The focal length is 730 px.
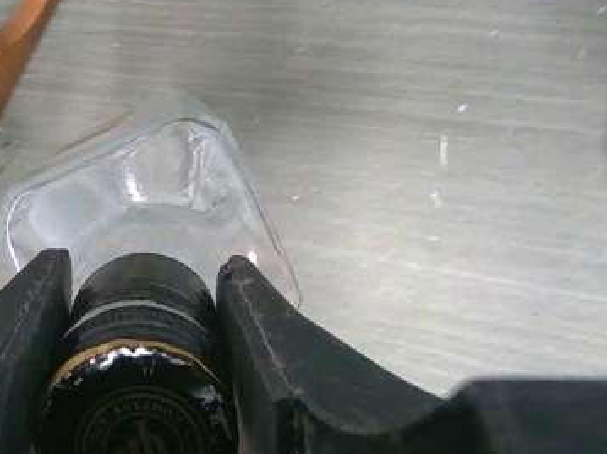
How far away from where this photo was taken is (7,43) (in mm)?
422

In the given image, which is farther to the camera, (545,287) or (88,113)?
(88,113)

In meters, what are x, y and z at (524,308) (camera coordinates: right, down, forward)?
(0.115, 0.042, 0.425)

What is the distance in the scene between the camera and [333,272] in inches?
17.44

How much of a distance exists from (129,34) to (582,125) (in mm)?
259

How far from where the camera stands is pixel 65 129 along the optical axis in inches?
18.18

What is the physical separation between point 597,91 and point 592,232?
72 millimetres

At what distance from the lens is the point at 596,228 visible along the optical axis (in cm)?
41.2

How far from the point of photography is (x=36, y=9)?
1.402 ft

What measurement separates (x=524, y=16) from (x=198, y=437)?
0.352 meters

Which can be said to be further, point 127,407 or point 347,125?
point 347,125

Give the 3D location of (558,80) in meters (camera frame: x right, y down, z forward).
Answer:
(0.127, -0.076, 0.402)

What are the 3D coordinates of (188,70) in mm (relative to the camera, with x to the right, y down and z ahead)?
(-71, -96, 439)

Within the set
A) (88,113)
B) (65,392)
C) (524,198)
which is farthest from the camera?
(88,113)

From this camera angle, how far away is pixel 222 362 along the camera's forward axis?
0.363 feet

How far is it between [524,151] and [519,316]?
8.9 centimetres

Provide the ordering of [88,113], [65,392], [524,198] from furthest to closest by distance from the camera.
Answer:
[88,113], [524,198], [65,392]

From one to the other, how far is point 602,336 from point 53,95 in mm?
348

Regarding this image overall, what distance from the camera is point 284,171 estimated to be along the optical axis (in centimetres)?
43.8

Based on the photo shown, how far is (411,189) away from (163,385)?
339mm

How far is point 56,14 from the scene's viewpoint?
1.473 feet

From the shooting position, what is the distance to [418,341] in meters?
0.441

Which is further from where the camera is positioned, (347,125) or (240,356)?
(347,125)
